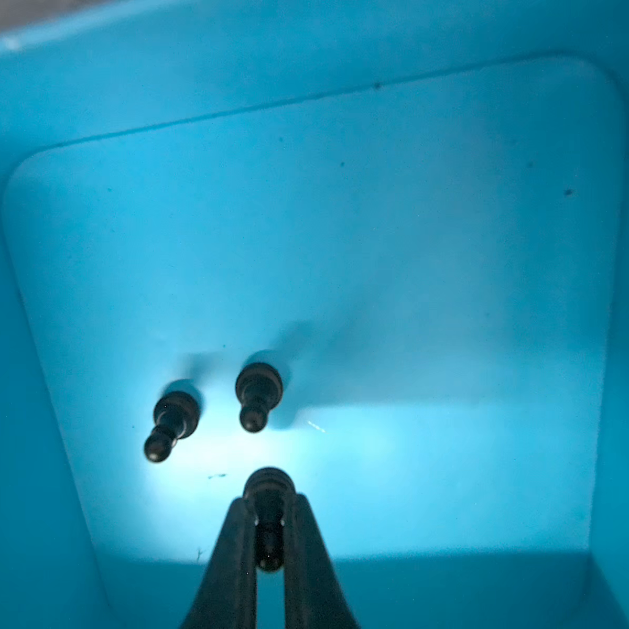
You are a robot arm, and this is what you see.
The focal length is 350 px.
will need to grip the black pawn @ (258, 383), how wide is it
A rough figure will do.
14mm.

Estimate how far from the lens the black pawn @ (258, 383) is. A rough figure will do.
110mm.

